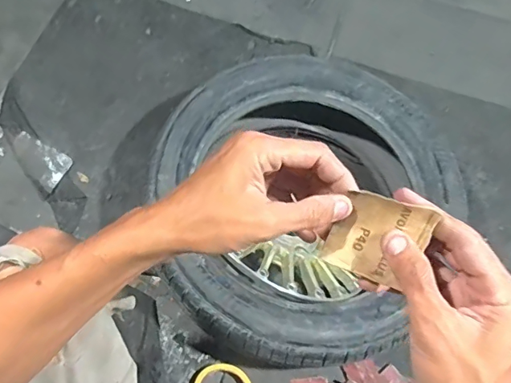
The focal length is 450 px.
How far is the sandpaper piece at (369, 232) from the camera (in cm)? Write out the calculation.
Opposite edges: (347, 194), (433, 235)
Actual size ≈ 6.5 cm
Size in pixels = sqrt((433 - 347)^2 + (235 - 194)^2) = 95 px
Distance from the camera = focal length * actual size / size in pixels = 450 * 6.5 / 95 = 30.8 cm
